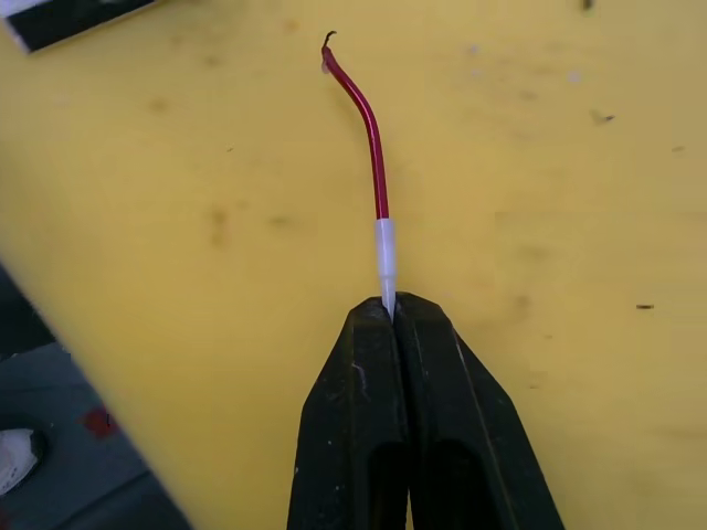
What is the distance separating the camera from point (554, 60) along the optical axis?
0.160 metres

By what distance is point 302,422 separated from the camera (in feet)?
0.212

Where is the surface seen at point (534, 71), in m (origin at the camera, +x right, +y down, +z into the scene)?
(0.066, -0.070, 0.157)

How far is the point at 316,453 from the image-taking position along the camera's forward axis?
0.060 m

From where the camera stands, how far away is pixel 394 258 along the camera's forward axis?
0.102m

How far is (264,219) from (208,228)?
0.016 meters

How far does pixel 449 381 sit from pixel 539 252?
6.9cm

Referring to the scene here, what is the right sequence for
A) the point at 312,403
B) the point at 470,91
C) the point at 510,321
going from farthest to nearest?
the point at 470,91 → the point at 510,321 → the point at 312,403

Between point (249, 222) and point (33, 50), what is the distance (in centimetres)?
9.9

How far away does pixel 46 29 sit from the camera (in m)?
0.140

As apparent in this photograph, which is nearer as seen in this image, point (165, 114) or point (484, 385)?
point (484, 385)

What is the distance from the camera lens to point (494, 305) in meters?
0.114

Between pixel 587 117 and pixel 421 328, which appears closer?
pixel 421 328

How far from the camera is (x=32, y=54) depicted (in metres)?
0.143

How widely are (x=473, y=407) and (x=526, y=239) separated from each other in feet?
0.238

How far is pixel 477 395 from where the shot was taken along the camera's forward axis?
0.222 ft

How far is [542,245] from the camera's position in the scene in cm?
12.3

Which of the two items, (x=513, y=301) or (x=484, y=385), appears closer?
(x=484, y=385)

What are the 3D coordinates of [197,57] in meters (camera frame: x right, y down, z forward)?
(-0.055, -0.071, 0.148)

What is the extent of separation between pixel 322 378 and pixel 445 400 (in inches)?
0.80

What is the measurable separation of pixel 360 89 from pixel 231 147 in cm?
4.7

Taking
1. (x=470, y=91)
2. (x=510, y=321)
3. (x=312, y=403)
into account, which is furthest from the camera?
(x=470, y=91)

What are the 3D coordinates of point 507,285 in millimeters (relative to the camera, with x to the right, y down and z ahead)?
(41, 6, 116)
